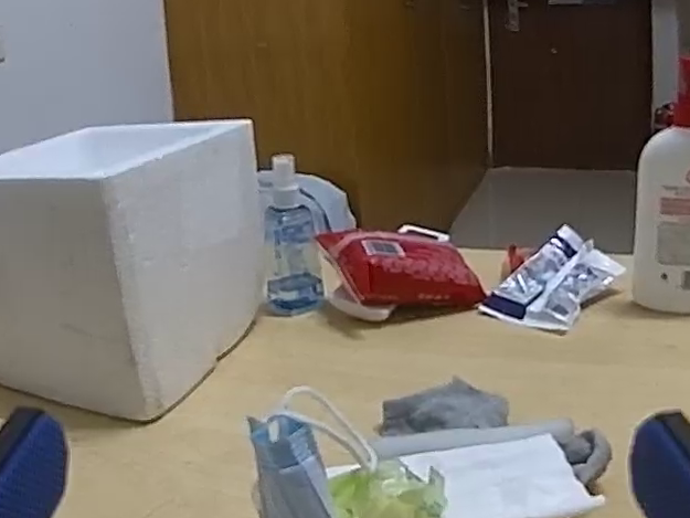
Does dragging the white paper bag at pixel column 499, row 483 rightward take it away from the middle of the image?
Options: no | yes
yes

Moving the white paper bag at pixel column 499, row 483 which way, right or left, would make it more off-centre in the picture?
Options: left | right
right

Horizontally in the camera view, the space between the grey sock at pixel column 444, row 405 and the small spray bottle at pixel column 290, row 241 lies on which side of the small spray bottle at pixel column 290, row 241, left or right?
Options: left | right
right

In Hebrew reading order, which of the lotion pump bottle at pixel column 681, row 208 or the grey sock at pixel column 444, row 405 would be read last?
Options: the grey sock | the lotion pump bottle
the grey sock

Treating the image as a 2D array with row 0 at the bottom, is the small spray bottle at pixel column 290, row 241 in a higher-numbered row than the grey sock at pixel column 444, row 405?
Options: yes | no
yes

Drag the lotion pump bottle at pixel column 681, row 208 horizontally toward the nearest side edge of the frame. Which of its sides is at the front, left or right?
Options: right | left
right

